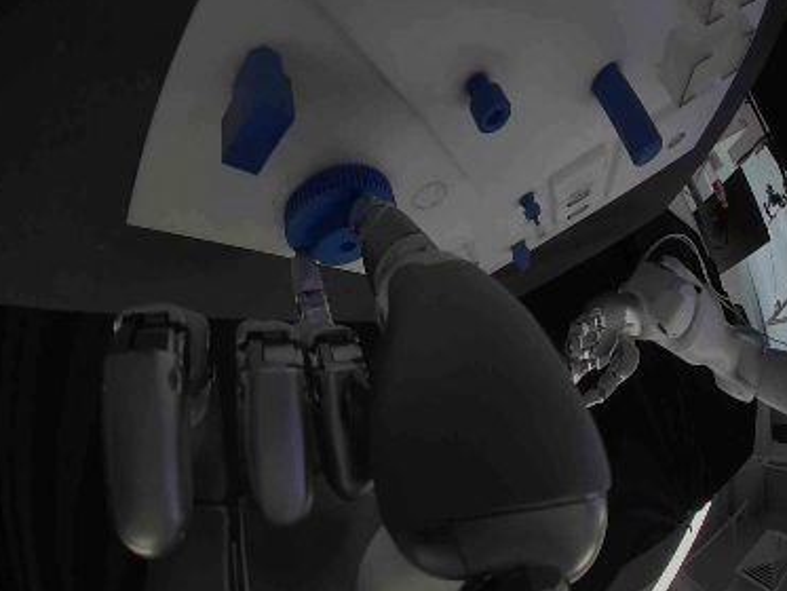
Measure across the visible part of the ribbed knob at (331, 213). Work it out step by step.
Actual size ~ 4.9 cm
Endpoints: (306, 254), (363, 165)
Size in the image = sqrt((363 - 306)**2 + (254 - 165)**2) = 106 px
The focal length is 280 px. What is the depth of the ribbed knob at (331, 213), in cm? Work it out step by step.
Distance from the camera = focal length * actual size / size in the image = 280 * 4.9 / 106 = 12.9 cm
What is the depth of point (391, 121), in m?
0.11
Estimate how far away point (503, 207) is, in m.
0.21
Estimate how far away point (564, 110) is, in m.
0.11
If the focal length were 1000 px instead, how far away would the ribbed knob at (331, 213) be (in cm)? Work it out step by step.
Distance from the camera = focal length * actual size / size in the image = 1000 * 4.9 / 106 = 46.2 cm
